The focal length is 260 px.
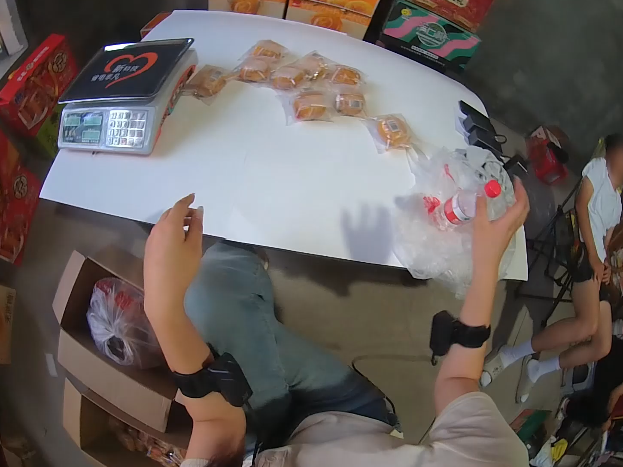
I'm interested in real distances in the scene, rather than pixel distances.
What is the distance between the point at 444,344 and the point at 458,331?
32 mm

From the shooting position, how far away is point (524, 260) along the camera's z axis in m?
0.63

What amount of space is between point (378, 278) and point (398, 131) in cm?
58.5

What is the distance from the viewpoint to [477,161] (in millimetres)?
617

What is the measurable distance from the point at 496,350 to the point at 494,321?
15.3cm

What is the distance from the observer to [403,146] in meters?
0.64

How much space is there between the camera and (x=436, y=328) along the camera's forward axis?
354 millimetres

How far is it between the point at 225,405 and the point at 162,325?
12.7 cm

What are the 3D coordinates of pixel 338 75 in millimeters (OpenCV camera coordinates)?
(75, -433, 631)

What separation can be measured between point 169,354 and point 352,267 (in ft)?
2.63

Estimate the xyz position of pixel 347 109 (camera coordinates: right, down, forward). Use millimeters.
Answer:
(91, -312, 609)

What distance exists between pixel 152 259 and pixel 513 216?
0.46 metres

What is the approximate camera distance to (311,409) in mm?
363

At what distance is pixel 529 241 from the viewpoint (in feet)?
3.62

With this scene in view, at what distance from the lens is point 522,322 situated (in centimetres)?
109.8

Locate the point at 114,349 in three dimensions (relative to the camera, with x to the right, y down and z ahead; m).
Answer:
(-0.563, 0.342, 0.550)

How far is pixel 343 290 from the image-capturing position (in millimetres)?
937

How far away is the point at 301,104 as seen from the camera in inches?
22.12
